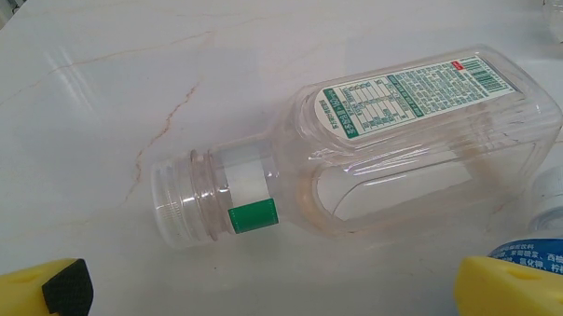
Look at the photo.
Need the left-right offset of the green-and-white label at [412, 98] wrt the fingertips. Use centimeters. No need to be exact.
right 6 cm
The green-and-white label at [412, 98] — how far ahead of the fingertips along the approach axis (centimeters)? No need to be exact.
about 7 cm
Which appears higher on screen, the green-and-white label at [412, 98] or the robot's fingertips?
the green-and-white label at [412, 98]
